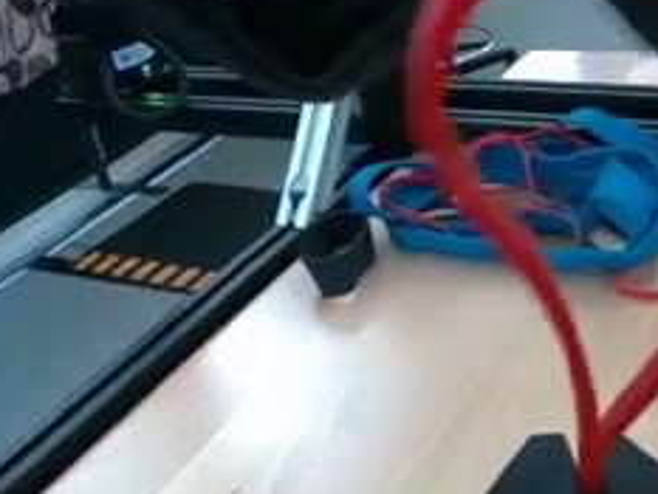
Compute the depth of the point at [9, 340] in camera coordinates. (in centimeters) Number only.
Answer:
215.5
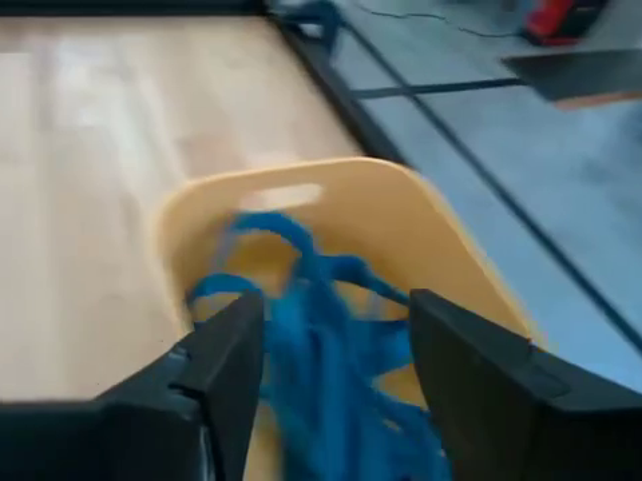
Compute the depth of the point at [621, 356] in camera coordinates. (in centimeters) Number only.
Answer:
149.4
